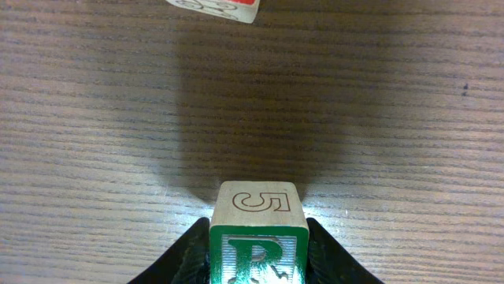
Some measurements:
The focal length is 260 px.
The block @ 260,231 lies roughly 0.9 inches from the fingertips.
